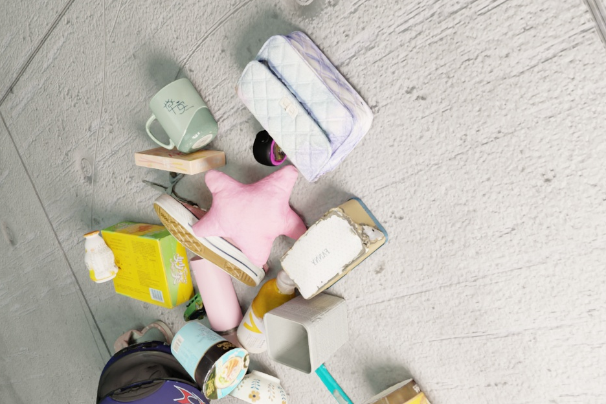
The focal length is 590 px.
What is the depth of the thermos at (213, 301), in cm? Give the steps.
Opposite edges: (205, 259), (234, 344)
Real span across the line of sight ≈ 17.3 cm
Span in pixels = √((234 − 205)² + (344 − 259)²) = 90 px
Distance from the camera = focal length × real span ÷ span in pixels = 590 × 17.3 ÷ 90 = 113.4 cm
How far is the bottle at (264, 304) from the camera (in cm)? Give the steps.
Opposite edges: (286, 273), (246, 349)
Real span across the line of sight ≈ 15.1 cm
Span in pixels = √((286 − 246)² + (349 − 273)²) = 86 px
Distance from the camera = focal length × real span ÷ span in pixels = 590 × 15.1 ÷ 86 = 103.6 cm
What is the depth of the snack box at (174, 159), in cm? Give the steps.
Opposite edges: (134, 158), (226, 162)
Real span across the line of sight ≈ 16.6 cm
Span in pixels = √((226 − 134)² + (162 − 158)²) = 92 px
Distance from the camera = focal length × real span ÷ span in pixels = 590 × 16.6 ÷ 92 = 106.5 cm
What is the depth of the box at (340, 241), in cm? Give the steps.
Opposite edges: (291, 280), (372, 214)
Real span across the line of sight ≈ 16.1 cm
Span in pixels = √((372 − 291)² + (280 − 214)²) = 104 px
Distance from the camera = focal length × real span ÷ span in pixels = 590 × 16.1 ÷ 104 = 91.3 cm
